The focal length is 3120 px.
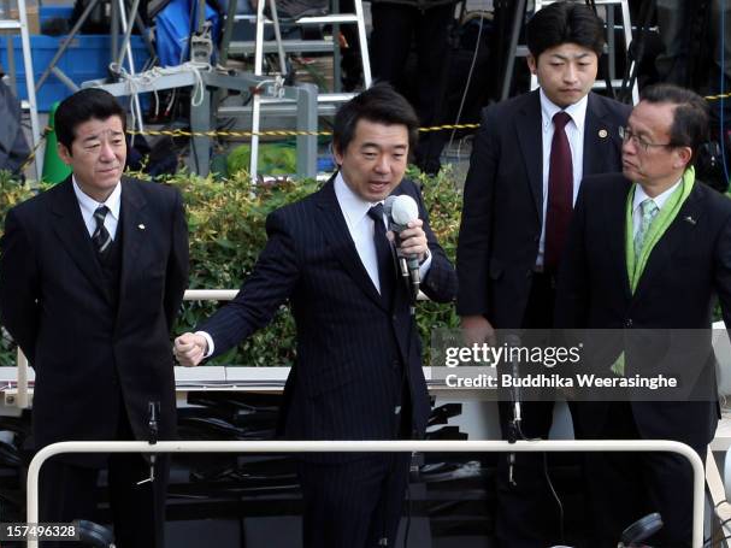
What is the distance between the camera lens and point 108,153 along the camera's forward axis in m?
9.65

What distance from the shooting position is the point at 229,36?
18.5 metres

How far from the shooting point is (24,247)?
9.73 metres

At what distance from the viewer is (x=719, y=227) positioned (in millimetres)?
9860

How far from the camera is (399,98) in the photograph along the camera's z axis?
9266 mm

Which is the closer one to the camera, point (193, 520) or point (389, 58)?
point (193, 520)

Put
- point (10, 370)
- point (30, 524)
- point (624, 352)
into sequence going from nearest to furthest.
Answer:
point (30, 524) < point (624, 352) < point (10, 370)

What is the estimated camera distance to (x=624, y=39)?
20235 millimetres

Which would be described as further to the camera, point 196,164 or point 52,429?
point 196,164

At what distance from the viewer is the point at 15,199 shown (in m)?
13.7

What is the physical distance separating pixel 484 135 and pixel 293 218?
179 centimetres

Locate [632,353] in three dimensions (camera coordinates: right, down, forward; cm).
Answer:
(88, 26, 1023)

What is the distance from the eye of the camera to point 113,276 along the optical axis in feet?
32.2

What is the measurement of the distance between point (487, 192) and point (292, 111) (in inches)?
317

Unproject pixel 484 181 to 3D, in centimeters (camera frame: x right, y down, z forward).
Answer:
(42, -32, 1090)

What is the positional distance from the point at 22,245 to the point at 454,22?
10562mm

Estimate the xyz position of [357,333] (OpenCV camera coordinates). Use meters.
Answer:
(-0.02, 0.17, 9.23)

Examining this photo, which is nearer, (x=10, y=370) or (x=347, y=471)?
(x=347, y=471)

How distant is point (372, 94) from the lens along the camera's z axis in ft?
30.3

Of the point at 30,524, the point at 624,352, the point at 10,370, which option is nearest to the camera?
the point at 30,524

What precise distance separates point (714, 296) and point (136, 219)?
192 centimetres

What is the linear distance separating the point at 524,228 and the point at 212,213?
3.13 m

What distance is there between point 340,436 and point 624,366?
1.38m
